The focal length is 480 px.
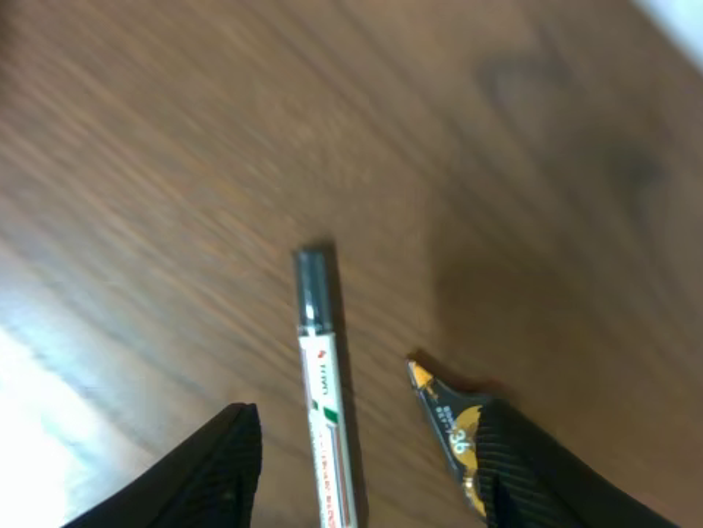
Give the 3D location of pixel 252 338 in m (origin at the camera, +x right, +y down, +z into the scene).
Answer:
(-0.045, 0.034, 0.218)

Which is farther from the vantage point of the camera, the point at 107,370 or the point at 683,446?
the point at 683,446

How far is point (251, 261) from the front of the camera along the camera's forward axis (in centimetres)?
21.9

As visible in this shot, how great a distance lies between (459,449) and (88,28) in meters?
0.25

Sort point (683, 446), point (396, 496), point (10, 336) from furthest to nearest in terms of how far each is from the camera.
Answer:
point (683, 446) > point (396, 496) > point (10, 336)

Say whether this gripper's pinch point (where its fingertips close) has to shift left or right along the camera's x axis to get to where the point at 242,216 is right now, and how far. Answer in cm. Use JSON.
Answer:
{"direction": "left", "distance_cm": 5.2}

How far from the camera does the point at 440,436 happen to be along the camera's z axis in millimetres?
220

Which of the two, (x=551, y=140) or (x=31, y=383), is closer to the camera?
(x=31, y=383)

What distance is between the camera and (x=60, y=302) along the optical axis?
20.6 centimetres

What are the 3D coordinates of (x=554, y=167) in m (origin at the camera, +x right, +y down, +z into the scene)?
(0.106, -0.050, 0.243)

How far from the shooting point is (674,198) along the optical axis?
0.834ft

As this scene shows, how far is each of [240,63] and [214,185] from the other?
0.06 metres

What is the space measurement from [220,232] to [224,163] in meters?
0.03

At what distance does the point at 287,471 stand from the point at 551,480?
0.584 ft

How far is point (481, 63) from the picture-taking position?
238mm

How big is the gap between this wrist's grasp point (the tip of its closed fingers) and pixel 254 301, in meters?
0.13

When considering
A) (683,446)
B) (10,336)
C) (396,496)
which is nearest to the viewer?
(10,336)

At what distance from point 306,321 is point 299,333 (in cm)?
1.3

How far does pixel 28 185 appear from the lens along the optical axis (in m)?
0.20

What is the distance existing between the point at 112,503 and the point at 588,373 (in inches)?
9.52

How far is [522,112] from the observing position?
0.792 feet

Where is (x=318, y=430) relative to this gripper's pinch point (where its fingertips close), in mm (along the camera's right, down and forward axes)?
(-17, 38, 113)

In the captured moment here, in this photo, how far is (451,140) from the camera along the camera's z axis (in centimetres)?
23.5

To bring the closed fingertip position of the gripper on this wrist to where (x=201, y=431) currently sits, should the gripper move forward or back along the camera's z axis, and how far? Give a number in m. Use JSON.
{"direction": "back", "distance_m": 0.017}

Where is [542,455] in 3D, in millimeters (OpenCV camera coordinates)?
(29, 29, 71)

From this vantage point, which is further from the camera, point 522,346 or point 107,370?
point 522,346

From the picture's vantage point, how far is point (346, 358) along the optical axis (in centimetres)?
22.4
